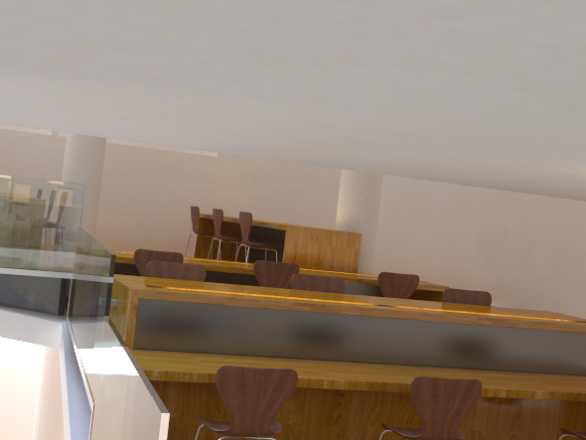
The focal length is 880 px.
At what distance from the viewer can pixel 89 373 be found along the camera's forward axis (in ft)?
16.1

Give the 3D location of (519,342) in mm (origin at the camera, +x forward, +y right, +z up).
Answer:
(5410, 1357, -732)

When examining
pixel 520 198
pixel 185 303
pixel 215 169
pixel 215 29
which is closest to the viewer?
pixel 215 29

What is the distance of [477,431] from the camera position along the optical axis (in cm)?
527

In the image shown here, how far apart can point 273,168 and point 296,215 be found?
73 centimetres

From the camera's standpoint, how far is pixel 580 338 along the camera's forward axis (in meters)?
5.57

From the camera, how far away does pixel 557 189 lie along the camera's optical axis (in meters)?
2.73

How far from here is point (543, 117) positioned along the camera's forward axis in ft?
4.04

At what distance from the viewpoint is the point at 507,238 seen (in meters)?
9.36

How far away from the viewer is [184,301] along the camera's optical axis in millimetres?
4625

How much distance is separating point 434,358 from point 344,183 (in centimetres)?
405

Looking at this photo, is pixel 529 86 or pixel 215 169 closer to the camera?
pixel 529 86

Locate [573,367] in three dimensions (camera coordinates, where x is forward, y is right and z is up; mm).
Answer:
(5562, 1717, -907)

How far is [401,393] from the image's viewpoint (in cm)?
508

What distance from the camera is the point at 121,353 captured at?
3617mm

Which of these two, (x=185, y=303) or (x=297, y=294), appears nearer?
(x=185, y=303)

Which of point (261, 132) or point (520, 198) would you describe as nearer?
point (261, 132)

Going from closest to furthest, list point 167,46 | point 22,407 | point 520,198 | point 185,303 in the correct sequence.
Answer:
1. point 167,46
2. point 185,303
3. point 520,198
4. point 22,407

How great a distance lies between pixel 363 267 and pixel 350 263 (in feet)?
1.82

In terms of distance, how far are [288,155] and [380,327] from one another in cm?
272

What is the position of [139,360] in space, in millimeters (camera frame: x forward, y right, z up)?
(4249, -745, -679)

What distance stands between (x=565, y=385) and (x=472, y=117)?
13.6 ft

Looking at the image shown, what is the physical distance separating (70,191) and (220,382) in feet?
13.1
